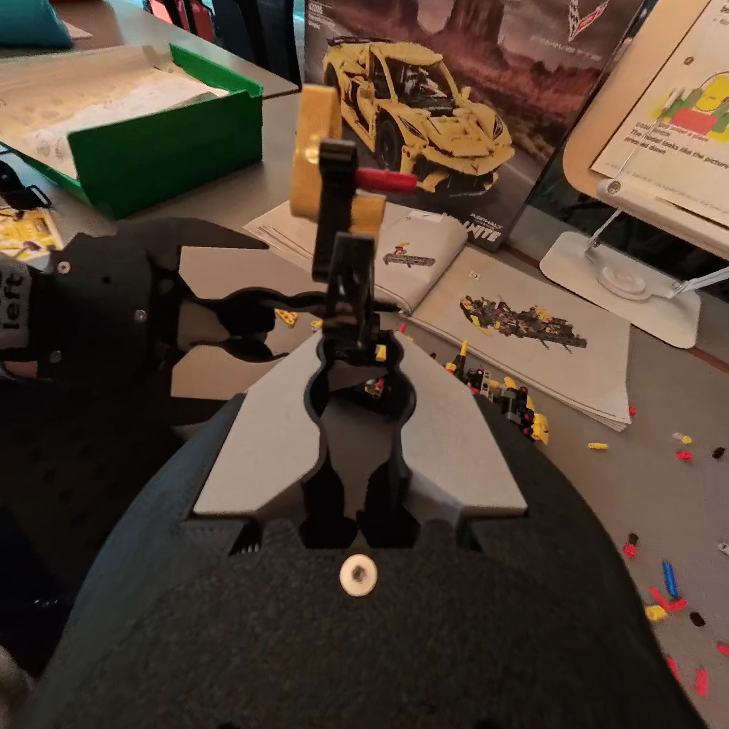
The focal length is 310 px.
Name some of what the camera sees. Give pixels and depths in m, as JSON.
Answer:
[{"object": "yellow car", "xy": [453, 98], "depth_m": 0.380}, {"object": "part-built chassis", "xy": [508, 398], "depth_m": 0.300}, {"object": "green tray", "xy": [165, 158], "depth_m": 0.403}, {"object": "open booklet", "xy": [532, 315], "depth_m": 0.406}, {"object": "red axle", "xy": [386, 181], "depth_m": 0.077}]

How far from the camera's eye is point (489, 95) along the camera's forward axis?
36.1 centimetres

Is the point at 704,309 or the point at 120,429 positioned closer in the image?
the point at 120,429

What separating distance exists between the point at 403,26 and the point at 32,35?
2.714 ft

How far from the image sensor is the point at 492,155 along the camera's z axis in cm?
39.5

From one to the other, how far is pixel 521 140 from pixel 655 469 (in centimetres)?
39.5

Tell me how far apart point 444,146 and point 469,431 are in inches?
18.49

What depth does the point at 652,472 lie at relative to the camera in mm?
305

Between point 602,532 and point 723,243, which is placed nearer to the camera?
point 602,532

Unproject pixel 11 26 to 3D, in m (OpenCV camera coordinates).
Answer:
(-0.702, -0.671, 0.608)

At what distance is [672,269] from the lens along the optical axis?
1.386m

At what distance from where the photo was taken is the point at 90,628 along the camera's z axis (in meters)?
0.047

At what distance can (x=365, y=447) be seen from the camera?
0.280 meters

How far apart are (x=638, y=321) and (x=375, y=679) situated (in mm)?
554

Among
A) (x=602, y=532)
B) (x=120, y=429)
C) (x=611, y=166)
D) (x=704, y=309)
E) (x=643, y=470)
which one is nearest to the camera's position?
(x=602, y=532)

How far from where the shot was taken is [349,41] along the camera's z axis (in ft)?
1.326

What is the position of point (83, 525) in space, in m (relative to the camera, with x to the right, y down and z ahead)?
(-0.187, 0.107, 0.203)

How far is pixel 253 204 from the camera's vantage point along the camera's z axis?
0.461 meters
